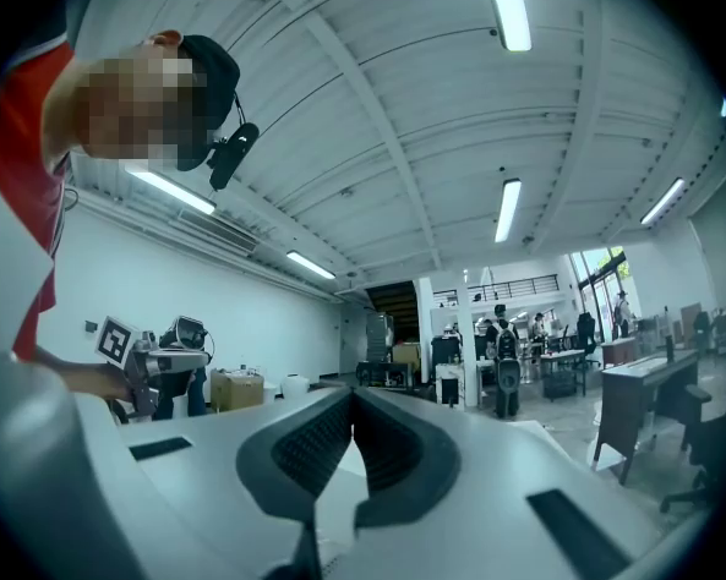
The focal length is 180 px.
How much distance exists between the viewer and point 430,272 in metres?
3.86

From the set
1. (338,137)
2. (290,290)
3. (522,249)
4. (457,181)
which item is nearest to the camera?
(338,137)

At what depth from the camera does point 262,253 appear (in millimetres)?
3375

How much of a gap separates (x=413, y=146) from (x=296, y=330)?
169.70 inches

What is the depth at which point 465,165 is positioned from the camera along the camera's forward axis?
1.66 metres

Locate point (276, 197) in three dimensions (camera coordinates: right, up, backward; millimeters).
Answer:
(-1102, 1191, -2090)

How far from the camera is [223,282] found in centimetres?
298.7

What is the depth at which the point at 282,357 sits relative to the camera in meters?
3.87

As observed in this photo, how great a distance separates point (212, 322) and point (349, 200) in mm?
3091

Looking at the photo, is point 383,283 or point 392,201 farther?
point 383,283

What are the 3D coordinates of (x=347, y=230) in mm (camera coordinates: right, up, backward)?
(-249, 944, -2850)

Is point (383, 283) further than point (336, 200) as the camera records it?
Yes

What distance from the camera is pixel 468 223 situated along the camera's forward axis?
258.7 cm

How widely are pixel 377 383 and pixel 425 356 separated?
118.8 cm

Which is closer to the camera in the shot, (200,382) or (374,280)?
(200,382)

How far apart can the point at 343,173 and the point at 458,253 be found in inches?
109.43

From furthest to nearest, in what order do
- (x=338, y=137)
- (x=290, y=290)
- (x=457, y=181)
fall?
(x=290, y=290)
(x=457, y=181)
(x=338, y=137)

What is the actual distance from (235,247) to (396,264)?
10.538 ft

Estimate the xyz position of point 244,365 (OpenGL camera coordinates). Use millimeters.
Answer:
(-1945, -1233, -2570)

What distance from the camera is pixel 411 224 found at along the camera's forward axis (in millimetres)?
2692

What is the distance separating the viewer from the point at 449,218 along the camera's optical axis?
2511 mm

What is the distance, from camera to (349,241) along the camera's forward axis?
10.323 ft

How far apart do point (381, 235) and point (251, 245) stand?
7.090 ft
